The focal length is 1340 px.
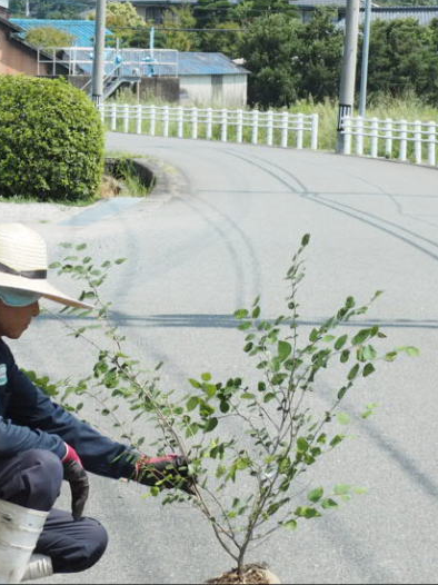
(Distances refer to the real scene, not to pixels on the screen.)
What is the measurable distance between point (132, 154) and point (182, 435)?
1960 centimetres

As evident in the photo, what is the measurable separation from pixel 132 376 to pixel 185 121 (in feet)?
132

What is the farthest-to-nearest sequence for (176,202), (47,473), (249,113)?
1. (249,113)
2. (176,202)
3. (47,473)

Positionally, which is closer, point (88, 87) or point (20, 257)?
point (20, 257)

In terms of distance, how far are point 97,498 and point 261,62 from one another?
64211 mm

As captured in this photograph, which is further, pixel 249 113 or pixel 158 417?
pixel 249 113

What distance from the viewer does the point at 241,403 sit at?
7.31m

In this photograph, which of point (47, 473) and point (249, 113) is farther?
point (249, 113)

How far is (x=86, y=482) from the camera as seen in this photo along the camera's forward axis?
4175 millimetres

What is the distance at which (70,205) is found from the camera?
17.6 metres

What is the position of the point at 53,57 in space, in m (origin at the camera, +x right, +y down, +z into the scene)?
(-7.88, -11.23, 64.00)

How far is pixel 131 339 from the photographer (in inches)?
350

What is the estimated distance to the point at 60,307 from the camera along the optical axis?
33.7ft

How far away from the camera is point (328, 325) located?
165 inches

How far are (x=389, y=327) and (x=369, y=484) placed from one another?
3683 mm

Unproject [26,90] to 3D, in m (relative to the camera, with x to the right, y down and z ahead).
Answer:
(-2.58, -2.70, 17.92)

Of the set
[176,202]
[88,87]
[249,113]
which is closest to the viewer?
[176,202]

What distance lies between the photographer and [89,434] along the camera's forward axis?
14.6 feet

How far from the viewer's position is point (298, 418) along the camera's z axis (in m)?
4.65

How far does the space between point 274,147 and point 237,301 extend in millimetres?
25500

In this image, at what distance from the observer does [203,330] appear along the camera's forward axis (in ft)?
30.6

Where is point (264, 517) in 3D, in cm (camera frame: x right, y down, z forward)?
(15, 73, 435)

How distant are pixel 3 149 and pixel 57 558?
1396 centimetres
